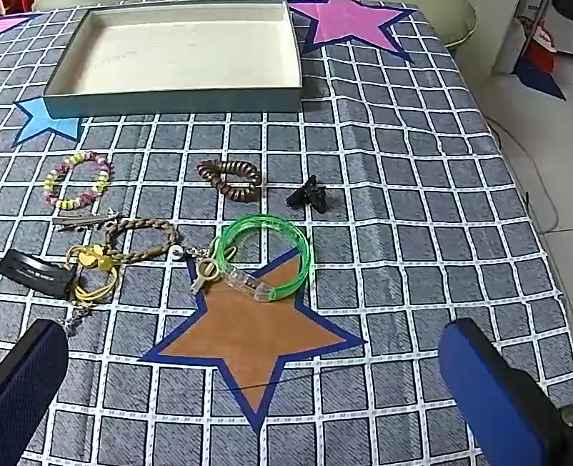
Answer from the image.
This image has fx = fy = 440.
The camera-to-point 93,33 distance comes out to 0.540 metres.
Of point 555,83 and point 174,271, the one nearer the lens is point 174,271.
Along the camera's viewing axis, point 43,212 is 0.374 metres out.
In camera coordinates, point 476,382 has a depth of 0.094 metres.
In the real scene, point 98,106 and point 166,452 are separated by 0.360 metres, point to point.
